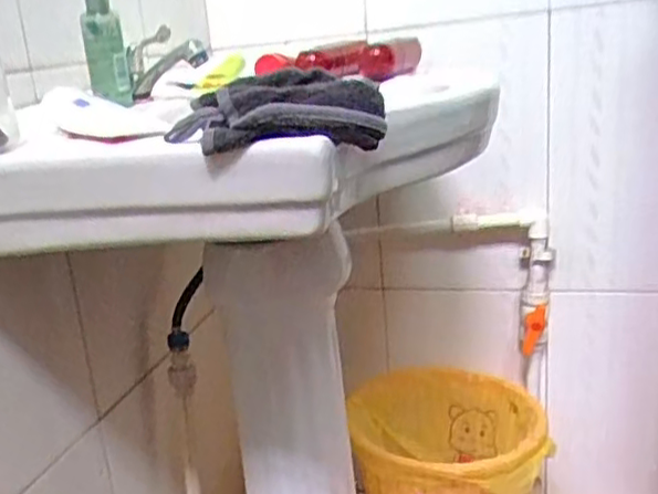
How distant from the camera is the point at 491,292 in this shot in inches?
43.24

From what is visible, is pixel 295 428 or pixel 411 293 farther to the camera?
pixel 411 293

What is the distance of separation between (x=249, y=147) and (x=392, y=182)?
15.3 centimetres

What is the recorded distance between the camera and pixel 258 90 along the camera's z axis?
454 millimetres

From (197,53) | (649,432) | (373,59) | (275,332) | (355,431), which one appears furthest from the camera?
(649,432)

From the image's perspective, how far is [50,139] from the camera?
0.591 metres

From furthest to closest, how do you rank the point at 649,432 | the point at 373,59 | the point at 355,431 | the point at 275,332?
the point at 649,432
the point at 355,431
the point at 373,59
the point at 275,332

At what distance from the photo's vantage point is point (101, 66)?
2.374 ft

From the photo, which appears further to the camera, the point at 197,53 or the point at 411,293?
the point at 411,293

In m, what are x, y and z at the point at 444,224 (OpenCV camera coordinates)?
(0.164, -0.031, 1.054)

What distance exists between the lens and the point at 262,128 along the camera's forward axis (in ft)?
1.432

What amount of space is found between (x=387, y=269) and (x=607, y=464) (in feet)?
1.707

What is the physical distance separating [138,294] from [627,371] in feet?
2.556

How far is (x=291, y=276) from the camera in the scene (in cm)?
78.4

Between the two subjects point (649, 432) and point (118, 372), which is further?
point (649, 432)

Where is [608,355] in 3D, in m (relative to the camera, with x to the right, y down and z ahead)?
(0.433, 0.170, 1.161)

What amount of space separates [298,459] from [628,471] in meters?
0.686

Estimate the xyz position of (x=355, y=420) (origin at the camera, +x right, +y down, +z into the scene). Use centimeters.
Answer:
(4.0, 26.9, 111.3)

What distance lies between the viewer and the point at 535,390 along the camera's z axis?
1.185 metres

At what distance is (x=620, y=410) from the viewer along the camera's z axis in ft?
3.980

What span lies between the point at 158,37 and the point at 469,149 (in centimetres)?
36.0

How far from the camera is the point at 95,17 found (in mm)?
704

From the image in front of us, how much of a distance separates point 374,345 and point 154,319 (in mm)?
429
